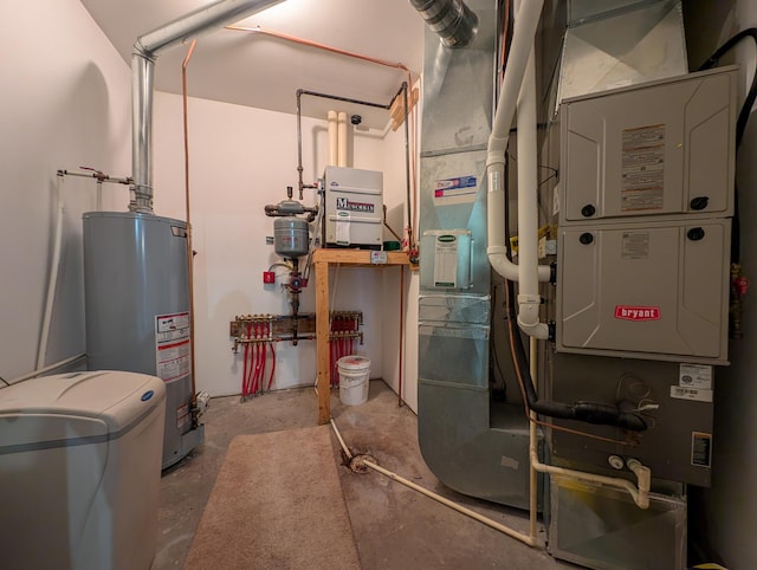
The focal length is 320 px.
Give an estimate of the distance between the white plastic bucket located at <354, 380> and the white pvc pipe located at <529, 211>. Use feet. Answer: Straight line: 5.6 feet.
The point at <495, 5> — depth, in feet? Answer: Roughly 4.7 feet from the viewpoint.
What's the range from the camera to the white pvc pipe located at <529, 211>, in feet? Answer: The depth is 3.9 feet.
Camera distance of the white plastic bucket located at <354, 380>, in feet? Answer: About 7.8 feet.
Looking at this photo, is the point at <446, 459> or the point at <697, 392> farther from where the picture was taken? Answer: The point at <446, 459> sits farther back.
